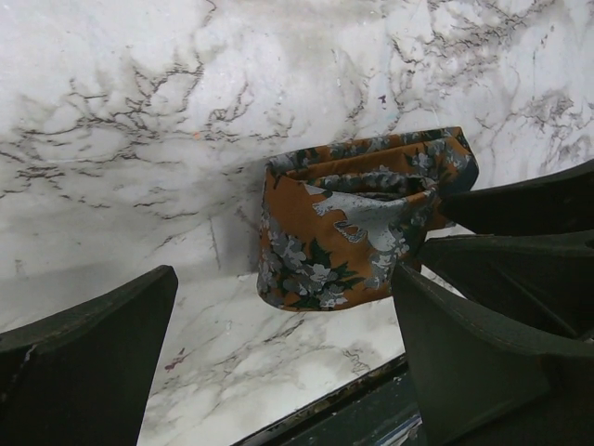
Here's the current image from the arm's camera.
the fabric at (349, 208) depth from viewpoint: 16.2 cm.
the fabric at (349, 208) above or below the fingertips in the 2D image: Above.
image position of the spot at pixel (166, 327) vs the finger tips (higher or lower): Lower.
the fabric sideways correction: Right: 2.9 cm.
